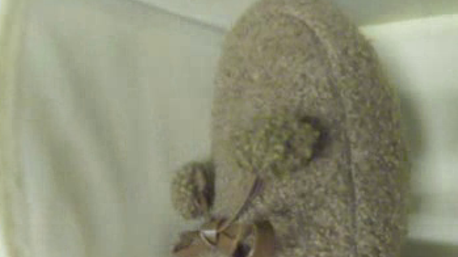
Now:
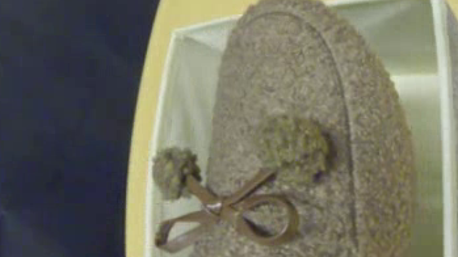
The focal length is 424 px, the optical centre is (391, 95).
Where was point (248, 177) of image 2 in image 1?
moved
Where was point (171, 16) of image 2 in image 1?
out of view
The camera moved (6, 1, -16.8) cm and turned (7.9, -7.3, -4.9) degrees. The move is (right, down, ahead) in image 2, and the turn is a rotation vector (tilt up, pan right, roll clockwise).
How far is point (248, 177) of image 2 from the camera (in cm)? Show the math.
Same point in image 1: it moved, so can't triangulate
Depth by eye ≈ 13.8 cm
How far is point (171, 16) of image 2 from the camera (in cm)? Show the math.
Same point in image 1: out of view, so can't triangulate
Depth by eye ≈ 53.8 cm
